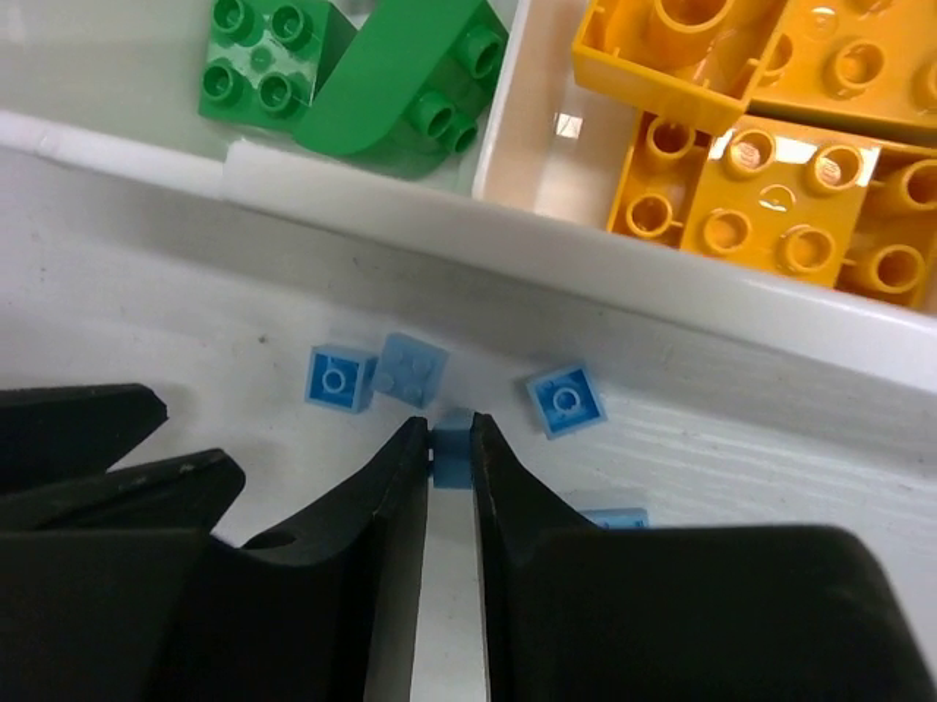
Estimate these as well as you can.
<question>In a mirrored, selfie-style preview of this shot, which way from the tiny light blue brick at (340, 369) is the small light blue lego at (564, 395): left or right?</question>
<answer>Left</answer>
<question>After rotating the image 180 degrees, does the small light blue lego at (564, 395) appear to the left of the tiny light blue brick at (340, 369)?</question>
<answer>Yes</answer>
